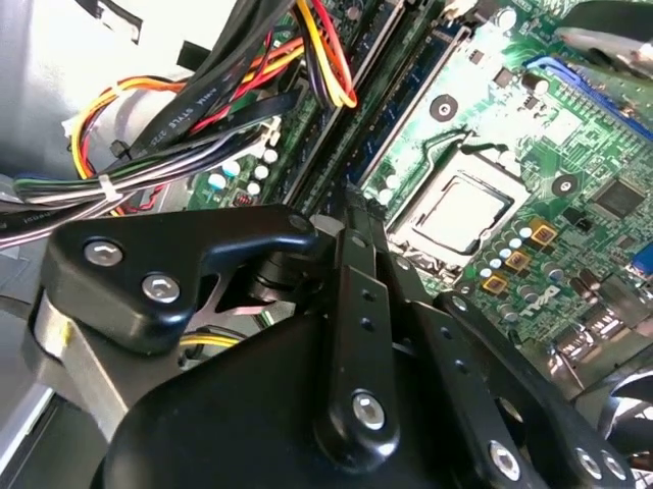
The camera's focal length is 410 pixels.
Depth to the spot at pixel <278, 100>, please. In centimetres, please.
12.9 cm.

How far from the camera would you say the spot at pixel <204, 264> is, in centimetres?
8.6 cm.

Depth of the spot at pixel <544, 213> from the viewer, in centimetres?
20.2 cm.

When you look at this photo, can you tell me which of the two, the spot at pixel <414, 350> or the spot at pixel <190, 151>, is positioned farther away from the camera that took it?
The spot at pixel <190, 151>.

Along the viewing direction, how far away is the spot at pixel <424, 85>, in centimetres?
14.5 cm.

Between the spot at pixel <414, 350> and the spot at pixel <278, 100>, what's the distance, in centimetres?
8.7 cm.

